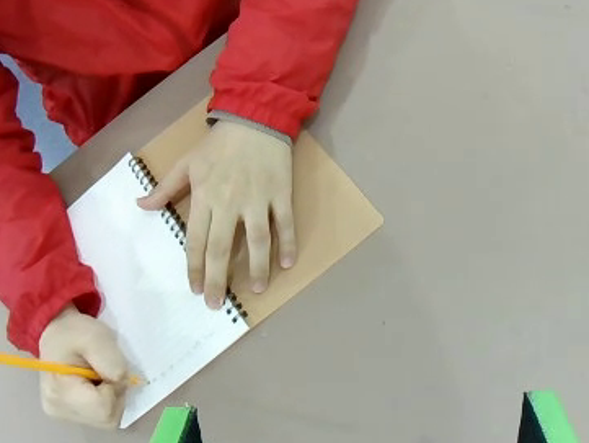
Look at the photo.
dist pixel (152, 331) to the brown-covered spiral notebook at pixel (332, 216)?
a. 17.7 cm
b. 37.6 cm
a. 17.7 cm
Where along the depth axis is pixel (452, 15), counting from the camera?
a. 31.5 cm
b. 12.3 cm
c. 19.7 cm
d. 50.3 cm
d. 50.3 cm
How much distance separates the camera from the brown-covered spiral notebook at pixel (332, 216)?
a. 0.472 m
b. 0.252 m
a. 0.472 m
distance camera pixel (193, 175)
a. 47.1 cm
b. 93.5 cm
a. 47.1 cm
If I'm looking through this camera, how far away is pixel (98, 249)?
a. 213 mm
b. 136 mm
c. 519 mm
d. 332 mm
c. 519 mm
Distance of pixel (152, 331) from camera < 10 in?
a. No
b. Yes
a. No
